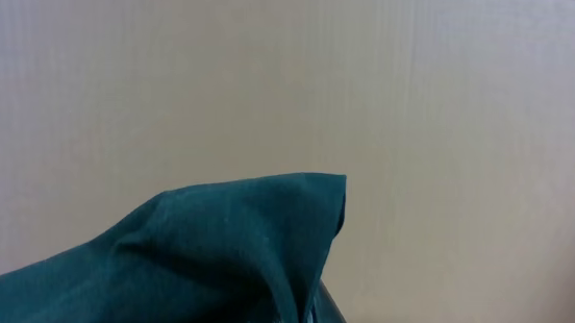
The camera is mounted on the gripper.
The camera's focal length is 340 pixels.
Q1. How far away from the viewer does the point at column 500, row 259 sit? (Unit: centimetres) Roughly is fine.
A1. It's about 35 centimetres away.

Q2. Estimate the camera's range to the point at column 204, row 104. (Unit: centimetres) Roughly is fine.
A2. The camera is 26 centimetres from the point at column 204, row 104.

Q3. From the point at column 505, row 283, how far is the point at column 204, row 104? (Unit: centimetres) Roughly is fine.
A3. It's about 37 centimetres.

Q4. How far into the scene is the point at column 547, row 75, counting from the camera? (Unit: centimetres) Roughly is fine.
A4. That's 31 centimetres.

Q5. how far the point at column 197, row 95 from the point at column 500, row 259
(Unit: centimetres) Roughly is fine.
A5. My estimate is 35 centimetres.

